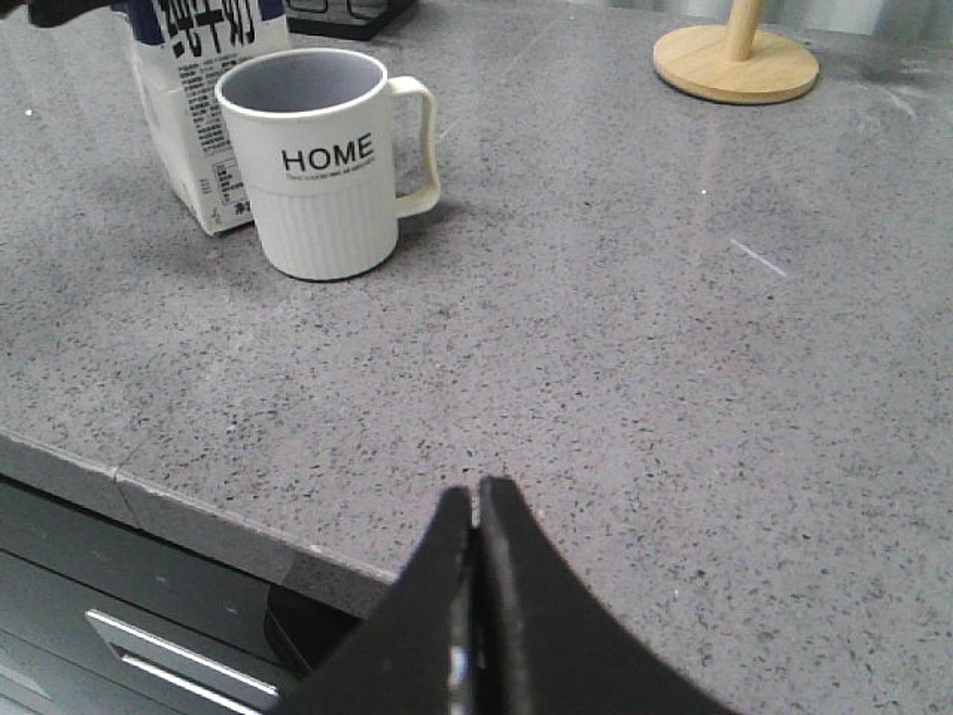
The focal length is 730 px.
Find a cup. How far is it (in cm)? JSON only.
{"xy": [308, 119], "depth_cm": 33.0}
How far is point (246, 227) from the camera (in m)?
0.44
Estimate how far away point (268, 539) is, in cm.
28.2
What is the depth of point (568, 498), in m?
0.29
